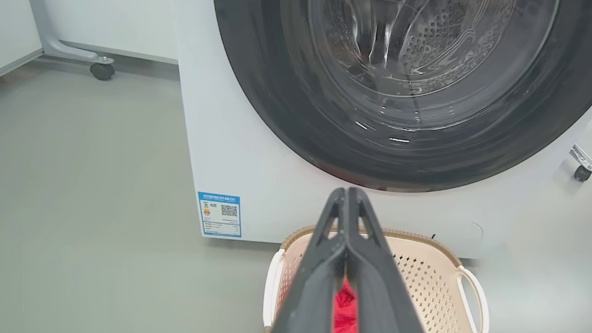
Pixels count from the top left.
**Question:** Which of the spot at 366,175 or the spot at 155,320 is the shorter distance from the camera?
**Answer:** The spot at 366,175.

**Question:** Which of the spot at 121,329 or the spot at 529,225 is the shorter distance from the camera?
**Answer:** The spot at 121,329.

**Question:** Which of the spot at 587,90 or the spot at 96,42 is the shorter distance from the camera?
**Answer:** The spot at 587,90.

**Question:** What's the z-distance of the spot at 130,331 from the camera? A rough figure will do.
**Answer:** 51 centimetres.

**Question:** Could you work out the distance between the spot at 121,329 and the spot at 587,90? A rough figure will do.
**Answer:** 75 centimetres.

